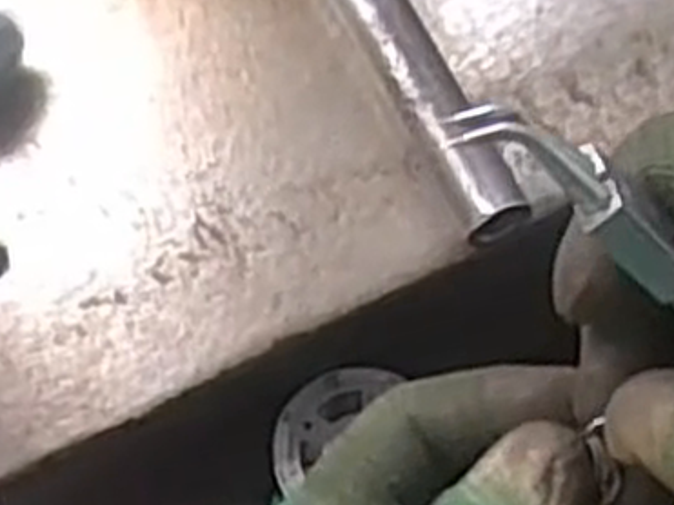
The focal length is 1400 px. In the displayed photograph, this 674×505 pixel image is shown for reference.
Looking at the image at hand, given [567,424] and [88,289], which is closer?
[567,424]

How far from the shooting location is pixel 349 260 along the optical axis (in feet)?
1.331

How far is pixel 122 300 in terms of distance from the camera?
15.94 inches

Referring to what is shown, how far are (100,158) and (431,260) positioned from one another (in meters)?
0.106

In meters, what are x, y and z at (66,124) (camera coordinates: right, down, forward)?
(-0.083, -0.039, 0.431)

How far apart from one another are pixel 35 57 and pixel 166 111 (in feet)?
0.153

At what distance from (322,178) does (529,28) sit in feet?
0.271

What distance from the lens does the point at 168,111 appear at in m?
0.431

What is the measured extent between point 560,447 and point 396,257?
0.113m

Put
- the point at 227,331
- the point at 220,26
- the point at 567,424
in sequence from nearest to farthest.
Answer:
1. the point at 567,424
2. the point at 227,331
3. the point at 220,26

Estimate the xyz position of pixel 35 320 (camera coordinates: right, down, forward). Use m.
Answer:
(-0.086, 0.020, 0.404)

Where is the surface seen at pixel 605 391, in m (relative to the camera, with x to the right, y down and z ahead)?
(0.058, 0.030, 0.302)

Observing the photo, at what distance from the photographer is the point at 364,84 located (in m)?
0.429

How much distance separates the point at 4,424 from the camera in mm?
390

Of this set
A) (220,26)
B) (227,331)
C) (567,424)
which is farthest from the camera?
(220,26)

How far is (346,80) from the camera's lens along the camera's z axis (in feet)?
1.412

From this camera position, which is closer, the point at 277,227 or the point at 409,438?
the point at 409,438

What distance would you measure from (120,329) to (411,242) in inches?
3.43

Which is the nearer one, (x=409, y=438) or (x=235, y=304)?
(x=409, y=438)

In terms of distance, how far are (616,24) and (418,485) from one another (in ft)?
0.587

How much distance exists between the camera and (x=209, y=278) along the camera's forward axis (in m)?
0.406

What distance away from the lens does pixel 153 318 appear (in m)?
0.402

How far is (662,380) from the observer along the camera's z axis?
0.291 m
